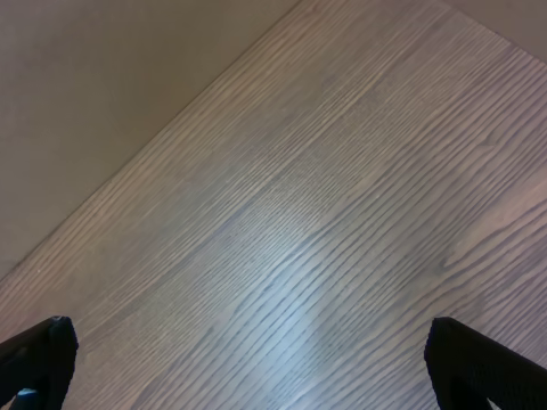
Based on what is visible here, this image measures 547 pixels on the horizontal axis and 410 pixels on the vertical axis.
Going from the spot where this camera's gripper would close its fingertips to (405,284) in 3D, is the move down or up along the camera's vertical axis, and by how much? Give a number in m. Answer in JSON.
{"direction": "down", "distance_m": 0.053}

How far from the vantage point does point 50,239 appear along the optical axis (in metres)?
0.505

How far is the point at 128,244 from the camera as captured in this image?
0.485 metres

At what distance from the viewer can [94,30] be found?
13.24 inches

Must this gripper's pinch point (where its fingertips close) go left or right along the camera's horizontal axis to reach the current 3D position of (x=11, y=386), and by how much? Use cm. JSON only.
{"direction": "left", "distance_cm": 4.3}

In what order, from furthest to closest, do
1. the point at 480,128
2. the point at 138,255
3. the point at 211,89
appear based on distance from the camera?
the point at 211,89 → the point at 138,255 → the point at 480,128

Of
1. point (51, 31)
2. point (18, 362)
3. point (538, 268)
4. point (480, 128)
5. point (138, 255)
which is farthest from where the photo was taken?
point (138, 255)

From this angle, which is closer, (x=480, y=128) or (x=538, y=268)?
(x=538, y=268)

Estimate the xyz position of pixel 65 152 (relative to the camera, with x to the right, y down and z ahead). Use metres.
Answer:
(-0.246, -0.063, 0.417)

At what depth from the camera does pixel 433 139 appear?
0.451 meters

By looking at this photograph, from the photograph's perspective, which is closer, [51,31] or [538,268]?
[51,31]

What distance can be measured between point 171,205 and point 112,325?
0.565 feet

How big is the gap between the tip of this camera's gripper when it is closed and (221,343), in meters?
0.369

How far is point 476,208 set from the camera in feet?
1.394

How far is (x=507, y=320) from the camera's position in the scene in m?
0.395

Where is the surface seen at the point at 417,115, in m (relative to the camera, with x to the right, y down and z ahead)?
(0.173, -0.108, 0.460)

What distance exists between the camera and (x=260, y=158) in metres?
0.481

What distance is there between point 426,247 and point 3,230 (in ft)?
1.667

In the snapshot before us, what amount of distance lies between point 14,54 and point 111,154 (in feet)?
0.622

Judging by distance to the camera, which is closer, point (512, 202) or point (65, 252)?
point (512, 202)

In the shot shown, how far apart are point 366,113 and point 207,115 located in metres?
0.210

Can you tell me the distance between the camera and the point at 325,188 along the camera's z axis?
458 mm

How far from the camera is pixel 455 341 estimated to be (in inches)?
3.38

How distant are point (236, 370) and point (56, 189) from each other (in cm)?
31.7

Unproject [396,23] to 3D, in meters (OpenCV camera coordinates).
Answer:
(0.159, -0.238, 0.494)

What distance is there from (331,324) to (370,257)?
0.087m

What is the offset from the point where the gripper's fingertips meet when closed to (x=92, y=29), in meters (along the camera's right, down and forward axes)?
(-0.164, -0.202, 0.241)
